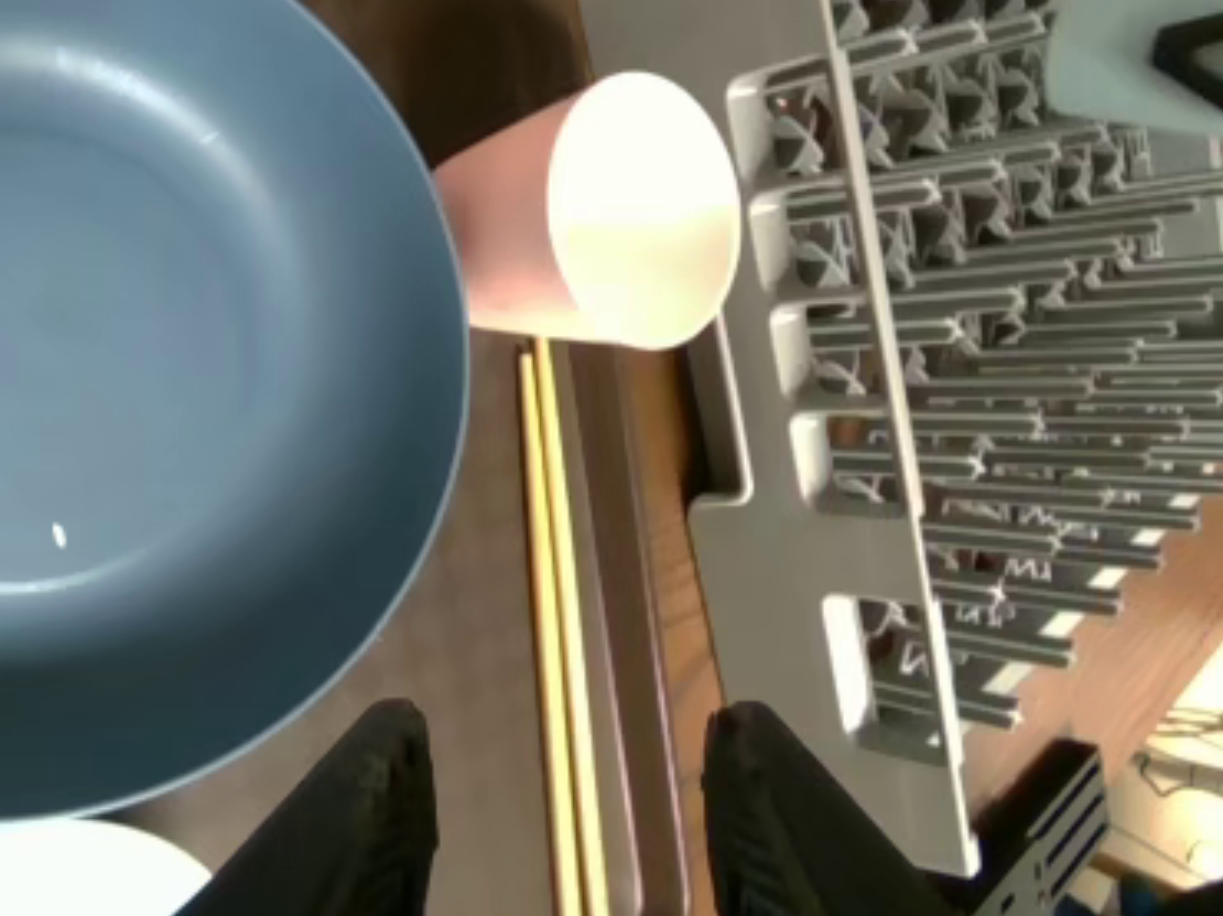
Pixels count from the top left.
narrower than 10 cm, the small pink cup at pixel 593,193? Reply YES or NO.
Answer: YES
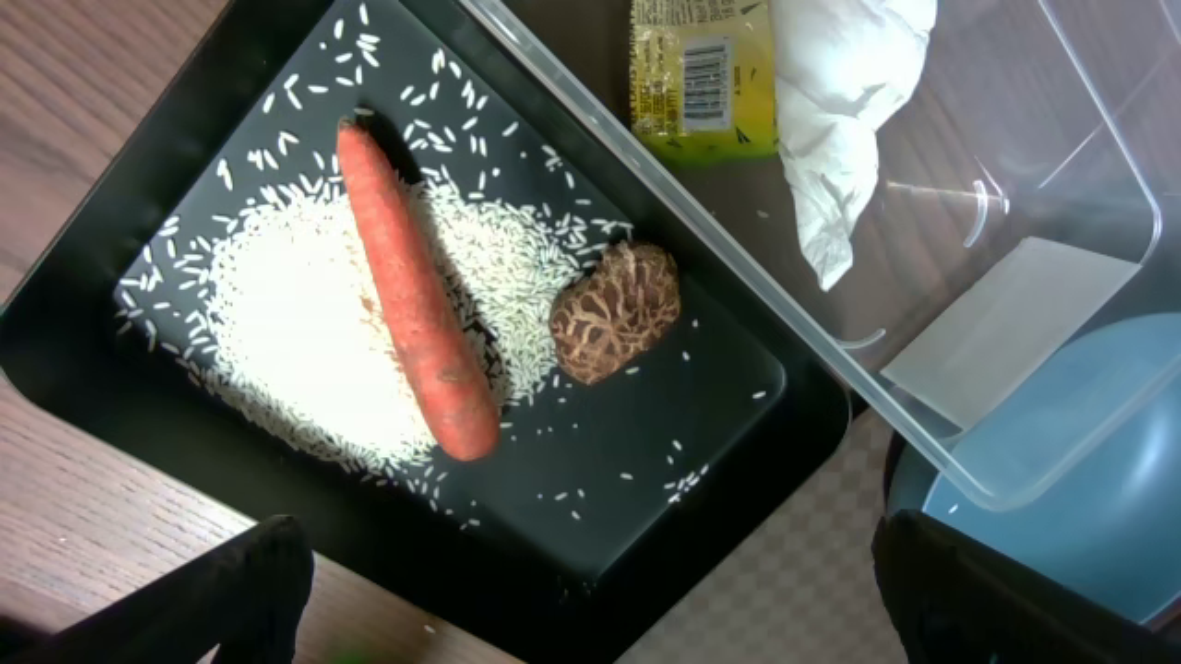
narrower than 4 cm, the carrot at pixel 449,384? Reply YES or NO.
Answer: YES
